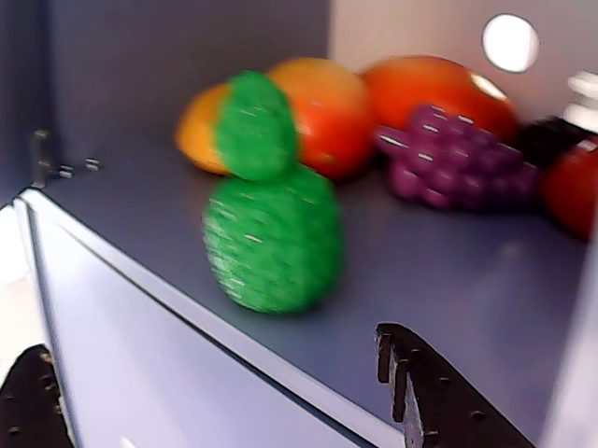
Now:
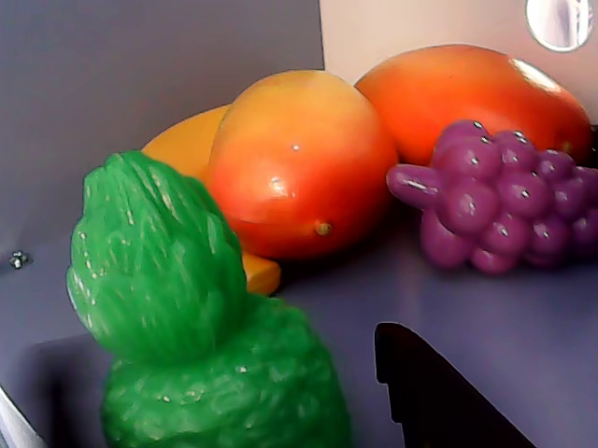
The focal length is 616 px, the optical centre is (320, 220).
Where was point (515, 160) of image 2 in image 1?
[459, 132]
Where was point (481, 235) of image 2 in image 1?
[430, 177]
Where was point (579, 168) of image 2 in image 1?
[502, 144]
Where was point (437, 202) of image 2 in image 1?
[403, 152]
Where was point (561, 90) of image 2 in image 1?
[503, 97]
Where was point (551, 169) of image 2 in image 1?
[482, 141]
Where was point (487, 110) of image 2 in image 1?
[446, 101]
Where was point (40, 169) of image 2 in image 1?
[119, 102]
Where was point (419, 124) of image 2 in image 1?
[398, 105]
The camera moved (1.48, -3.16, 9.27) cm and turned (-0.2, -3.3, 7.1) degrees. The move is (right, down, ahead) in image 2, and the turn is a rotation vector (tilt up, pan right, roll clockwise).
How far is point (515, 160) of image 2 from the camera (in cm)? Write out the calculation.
Same point in image 1: (459, 132)
Lens distortion: small
Without the rotation = (459, 132) rotated by (0.2, 3.3, -7.1) degrees = (484, 110)
Disparity in y = 110 - 160 = -50 px
Pixels from centre = 110 - 220 = -110 px
Depth = (focal length · move down - pixels from centre · move ahead) / disparity = (616 · (-3.16) - (-110) · 9.27) / (-50) = (-1946.56 - (-1019.7)) / (-50) = -926.86 / (-50) = 18.5 cm
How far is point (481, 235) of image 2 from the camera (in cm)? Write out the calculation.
Same point in image 1: (430, 177)
Lens distortion: small
Without the rotation = (430, 177) rotated by (0.2, 3.3, -7.1) degrees = (461, 159)
Disparity in y = 159 - 235 = -76 px
Pixels from centre = 159 - 220 = -61 px
Depth = (focal length · move down - pixels from centre · move ahead) / disparity = (616 · (-3.16) - (-61) · 9.27) / (-76) = (-1946.56 - (-565.47)) / (-76) = -1381.09 / (-76) = 18.2 cm
